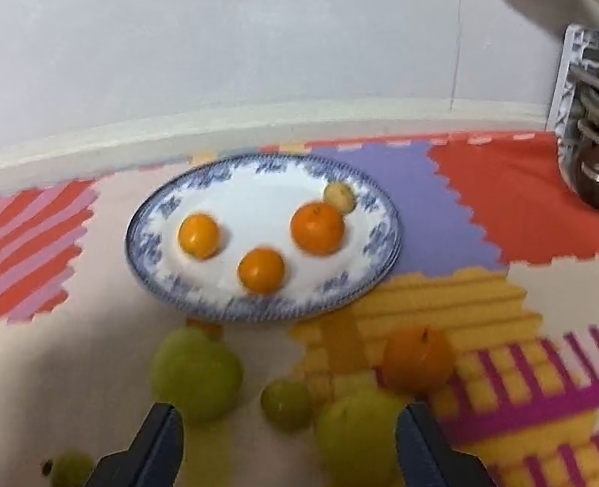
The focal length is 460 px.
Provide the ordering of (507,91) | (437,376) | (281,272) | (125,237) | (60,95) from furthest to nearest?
(507,91), (60,95), (125,237), (281,272), (437,376)

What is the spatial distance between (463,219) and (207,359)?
10.50 inches

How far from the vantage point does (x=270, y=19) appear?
15.75 inches

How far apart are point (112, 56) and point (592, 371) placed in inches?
18.92

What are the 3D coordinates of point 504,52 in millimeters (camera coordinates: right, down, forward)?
(223, -213, 440)

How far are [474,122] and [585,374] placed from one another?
0.308m

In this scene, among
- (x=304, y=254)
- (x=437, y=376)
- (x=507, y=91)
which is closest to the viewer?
(x=437, y=376)

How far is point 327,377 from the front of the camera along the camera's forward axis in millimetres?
265

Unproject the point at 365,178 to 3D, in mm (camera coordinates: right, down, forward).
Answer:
(60, -60, 419)

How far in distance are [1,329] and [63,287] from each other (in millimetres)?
62

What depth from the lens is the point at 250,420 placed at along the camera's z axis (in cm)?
24.1

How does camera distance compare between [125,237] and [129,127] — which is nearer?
[125,237]

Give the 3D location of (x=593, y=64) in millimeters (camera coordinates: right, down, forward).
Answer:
(315, -201, 400)

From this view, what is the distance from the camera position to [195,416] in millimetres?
226

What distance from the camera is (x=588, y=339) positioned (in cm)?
27.9

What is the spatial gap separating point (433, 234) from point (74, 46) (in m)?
0.376

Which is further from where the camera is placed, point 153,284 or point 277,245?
point 277,245

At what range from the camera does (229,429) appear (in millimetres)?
237

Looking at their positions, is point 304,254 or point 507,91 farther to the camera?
point 507,91

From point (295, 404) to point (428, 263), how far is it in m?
0.169

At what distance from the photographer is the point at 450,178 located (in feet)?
1.443

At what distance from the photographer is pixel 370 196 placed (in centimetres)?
39.8

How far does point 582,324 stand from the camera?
0.952ft
